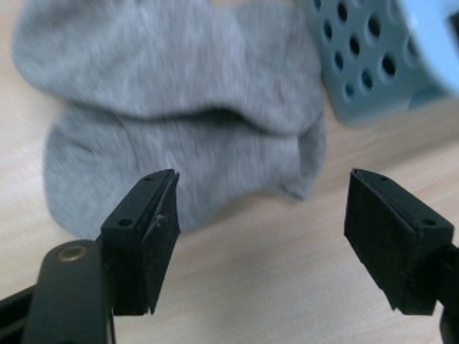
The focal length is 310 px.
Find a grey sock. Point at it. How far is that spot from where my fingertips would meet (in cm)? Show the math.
Where the fingertips would meet: pixel (259, 192), depth ≈ 11.4 cm
Grey sock: pixel (233, 161), depth ≈ 14.4 cm
Forward = object depth - fingertip depth = 14.4 - 11.4 = 3.0 cm
Right of the fingertips ≈ -0.9 cm
Down from the fingertips ≈ -1.3 cm
Distance = √(forward² + right² + down²) = √(3.0² + (-0.9)² + (-1.3)²) = 3.4 cm
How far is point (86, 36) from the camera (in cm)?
13.6
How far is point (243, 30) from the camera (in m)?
0.154
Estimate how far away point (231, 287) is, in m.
0.153
